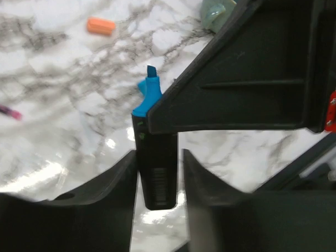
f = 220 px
Which is farther from the spot the photo was taken from, the black pen at x=156, y=158 or the orange cap at x=101, y=26?
[1] the orange cap
[2] the black pen
1

Tell me the distance from the viewpoint to point x=123, y=47.
[1] 57 cm
[2] 26 cm
[3] 38 cm
[4] 84 cm
3

depth from camera for point x=22, y=6
[1] 6 cm
[2] 34 cm
[3] 19 cm
[4] 10 cm
2

need distance point x=273, y=220 to the orange cap at x=101, y=26
[1] 7 cm
[2] 39 cm
[3] 13 cm
[4] 23 cm
2

How far off is point x=282, y=172 from whoever took this picture?
[1] 44 cm
[2] 26 cm
1

What is the depth value of point x=273, y=220?
[1] 8 cm
[2] 17 cm
[3] 3 cm
3

In terms of distance from the camera, does point x=81, y=20 exceed point x=181, y=91?
[1] Yes
[2] No
1

